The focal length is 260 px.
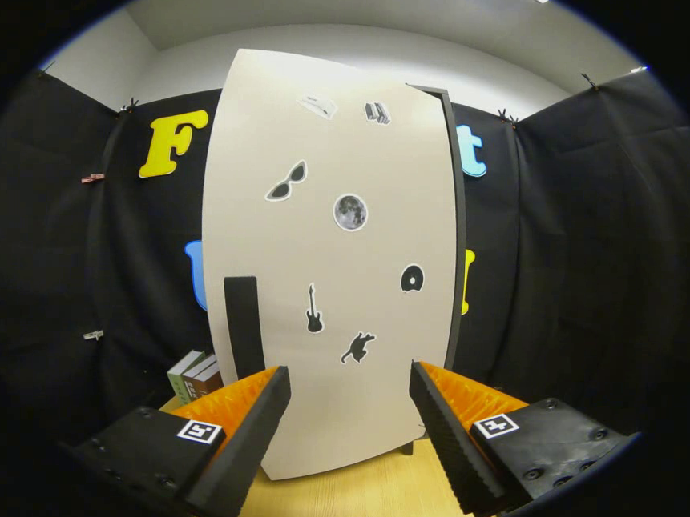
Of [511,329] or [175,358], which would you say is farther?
[511,329]

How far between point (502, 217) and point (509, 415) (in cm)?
130.5

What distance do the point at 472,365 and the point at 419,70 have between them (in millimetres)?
1835

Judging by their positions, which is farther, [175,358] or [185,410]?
[175,358]

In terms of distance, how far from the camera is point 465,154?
1066 millimetres

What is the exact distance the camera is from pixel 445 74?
3.377 feet

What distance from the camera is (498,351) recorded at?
1.17m

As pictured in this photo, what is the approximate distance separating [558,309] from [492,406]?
3.925 ft

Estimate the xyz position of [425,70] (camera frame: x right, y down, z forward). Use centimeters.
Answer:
(43.6, -116.6, 101.4)

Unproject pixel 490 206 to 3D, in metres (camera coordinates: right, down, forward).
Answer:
(0.695, -0.284, 1.104)

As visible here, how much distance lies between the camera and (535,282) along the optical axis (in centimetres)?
102.0

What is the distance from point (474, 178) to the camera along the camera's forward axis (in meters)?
1.09

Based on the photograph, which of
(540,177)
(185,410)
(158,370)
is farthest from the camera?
(540,177)

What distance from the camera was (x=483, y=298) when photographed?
1129 mm

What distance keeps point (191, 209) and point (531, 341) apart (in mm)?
1566

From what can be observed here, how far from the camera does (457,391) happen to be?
3.99 inches

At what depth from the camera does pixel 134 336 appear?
0.65m

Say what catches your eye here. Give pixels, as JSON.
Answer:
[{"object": "dark vertical handle", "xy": [244, 323]}, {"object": "light wooden table", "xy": [373, 495]}, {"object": "cream door", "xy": [340, 279]}]
